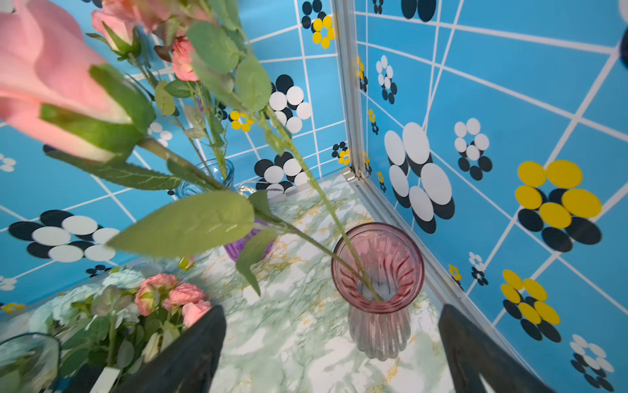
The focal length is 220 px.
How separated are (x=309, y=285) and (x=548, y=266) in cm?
37.1

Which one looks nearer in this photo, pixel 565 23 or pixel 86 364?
pixel 565 23

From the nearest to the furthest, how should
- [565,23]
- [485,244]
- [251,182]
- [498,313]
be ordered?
[565,23] < [485,244] < [498,313] < [251,182]

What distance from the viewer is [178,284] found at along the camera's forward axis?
49.5 cm

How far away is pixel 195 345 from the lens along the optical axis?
0.08 meters

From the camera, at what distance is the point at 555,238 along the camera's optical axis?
249 mm

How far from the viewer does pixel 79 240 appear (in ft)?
1.74

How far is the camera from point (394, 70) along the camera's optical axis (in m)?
0.40

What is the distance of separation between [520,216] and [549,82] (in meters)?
0.15

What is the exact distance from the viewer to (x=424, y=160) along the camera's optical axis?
41.7 cm

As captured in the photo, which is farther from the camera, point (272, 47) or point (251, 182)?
point (251, 182)

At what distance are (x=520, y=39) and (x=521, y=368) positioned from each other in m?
0.27

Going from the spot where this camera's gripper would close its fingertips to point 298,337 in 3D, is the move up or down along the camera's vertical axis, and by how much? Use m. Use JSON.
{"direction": "down", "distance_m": 0.193}

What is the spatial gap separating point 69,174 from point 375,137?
2.205 ft

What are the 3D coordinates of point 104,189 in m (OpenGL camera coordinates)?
(-0.499, 0.007, -0.491)

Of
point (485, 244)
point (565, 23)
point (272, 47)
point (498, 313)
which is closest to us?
point (565, 23)

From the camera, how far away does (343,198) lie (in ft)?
1.99

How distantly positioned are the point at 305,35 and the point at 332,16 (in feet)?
0.22

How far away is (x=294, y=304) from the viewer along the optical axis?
0.43 metres

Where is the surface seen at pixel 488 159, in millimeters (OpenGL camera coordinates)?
(215, 41, -291)

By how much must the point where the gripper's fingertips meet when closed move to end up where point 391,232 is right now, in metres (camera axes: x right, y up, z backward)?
(0.075, 0.007, -0.161)

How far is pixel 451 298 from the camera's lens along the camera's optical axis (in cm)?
41.5

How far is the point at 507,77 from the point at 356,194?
0.42m

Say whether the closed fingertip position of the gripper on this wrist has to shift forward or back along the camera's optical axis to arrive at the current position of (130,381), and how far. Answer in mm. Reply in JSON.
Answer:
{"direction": "back", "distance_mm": 33}

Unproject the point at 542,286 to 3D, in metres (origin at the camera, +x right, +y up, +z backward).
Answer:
(0.280, -0.115, -0.285)

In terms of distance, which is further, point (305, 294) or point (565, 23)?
point (305, 294)

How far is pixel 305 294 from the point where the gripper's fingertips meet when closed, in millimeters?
379
